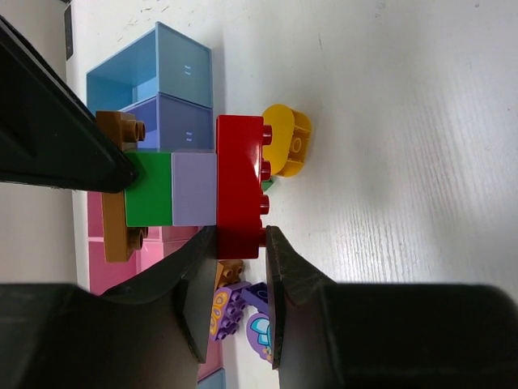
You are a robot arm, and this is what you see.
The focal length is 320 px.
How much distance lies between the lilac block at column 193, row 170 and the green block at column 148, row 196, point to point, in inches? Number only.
0.9
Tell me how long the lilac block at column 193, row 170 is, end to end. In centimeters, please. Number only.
3.2
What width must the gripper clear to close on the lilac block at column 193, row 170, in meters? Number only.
0.018
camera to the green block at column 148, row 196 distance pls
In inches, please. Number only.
5.3
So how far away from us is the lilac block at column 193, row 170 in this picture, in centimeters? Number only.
13.5
